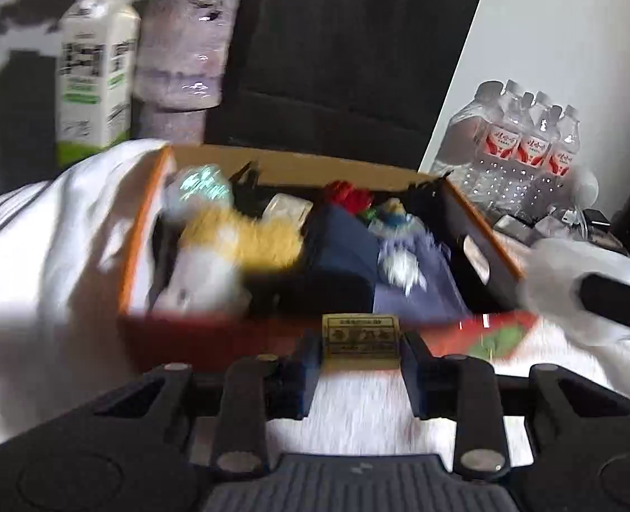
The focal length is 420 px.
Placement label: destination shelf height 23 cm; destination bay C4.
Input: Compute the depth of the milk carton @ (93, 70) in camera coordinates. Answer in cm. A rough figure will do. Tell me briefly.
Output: About 38 centimeters.
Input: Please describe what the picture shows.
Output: A black gripper holds a small yellow labelled item in front of an open box filled with assorted soft and colourful objects, with a carton and a group of clear plastic bottles in the background.
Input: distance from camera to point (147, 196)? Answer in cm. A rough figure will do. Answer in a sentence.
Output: That's 32 centimeters.
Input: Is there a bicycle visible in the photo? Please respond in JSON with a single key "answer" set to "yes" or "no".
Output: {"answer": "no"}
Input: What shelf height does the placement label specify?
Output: The placement label specifies a shelf height of 23 cm.
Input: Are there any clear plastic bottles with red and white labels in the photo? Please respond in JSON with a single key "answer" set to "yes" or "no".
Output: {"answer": "yes"}
